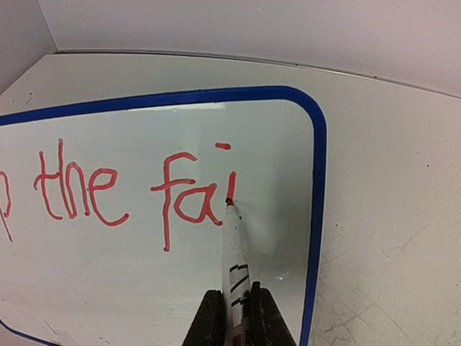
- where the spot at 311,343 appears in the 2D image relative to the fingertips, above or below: below
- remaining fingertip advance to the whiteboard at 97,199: 0.058 metres
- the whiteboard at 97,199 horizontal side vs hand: left
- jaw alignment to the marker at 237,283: 0.002 metres left, 0.009 metres up
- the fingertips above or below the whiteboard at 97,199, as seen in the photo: below
